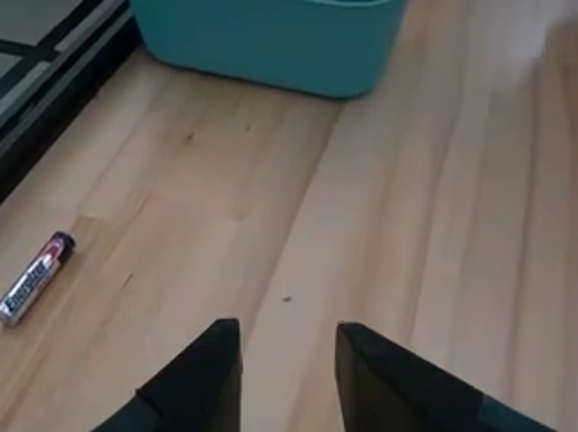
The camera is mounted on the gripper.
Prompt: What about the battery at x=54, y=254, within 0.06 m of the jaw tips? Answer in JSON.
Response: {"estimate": false}

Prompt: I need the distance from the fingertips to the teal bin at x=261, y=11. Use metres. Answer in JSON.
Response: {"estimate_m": 0.209}

